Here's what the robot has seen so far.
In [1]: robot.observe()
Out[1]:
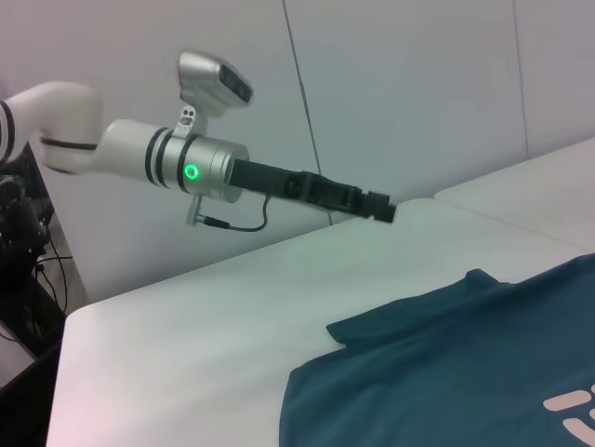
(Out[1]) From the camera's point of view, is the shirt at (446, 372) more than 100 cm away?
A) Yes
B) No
B)
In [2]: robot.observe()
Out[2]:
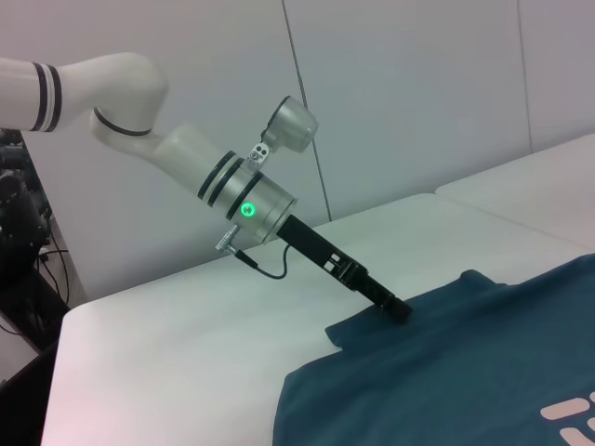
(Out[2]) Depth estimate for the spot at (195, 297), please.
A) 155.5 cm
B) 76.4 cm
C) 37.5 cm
B)
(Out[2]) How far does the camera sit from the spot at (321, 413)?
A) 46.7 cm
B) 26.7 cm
A)
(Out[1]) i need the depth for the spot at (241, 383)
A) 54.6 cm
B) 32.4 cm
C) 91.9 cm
A)
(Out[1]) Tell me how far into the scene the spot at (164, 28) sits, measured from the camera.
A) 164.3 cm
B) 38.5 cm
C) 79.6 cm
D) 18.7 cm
C)
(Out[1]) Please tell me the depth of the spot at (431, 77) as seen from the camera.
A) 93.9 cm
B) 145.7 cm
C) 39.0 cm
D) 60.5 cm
A)
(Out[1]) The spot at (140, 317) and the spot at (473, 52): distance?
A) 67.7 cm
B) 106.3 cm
A)
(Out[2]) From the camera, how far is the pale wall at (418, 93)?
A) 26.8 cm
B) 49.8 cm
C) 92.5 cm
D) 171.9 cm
C)
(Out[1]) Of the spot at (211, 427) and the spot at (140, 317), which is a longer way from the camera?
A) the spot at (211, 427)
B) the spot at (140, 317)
B)
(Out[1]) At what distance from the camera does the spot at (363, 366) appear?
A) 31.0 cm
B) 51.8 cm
B)
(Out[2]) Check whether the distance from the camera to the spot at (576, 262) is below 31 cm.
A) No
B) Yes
A)
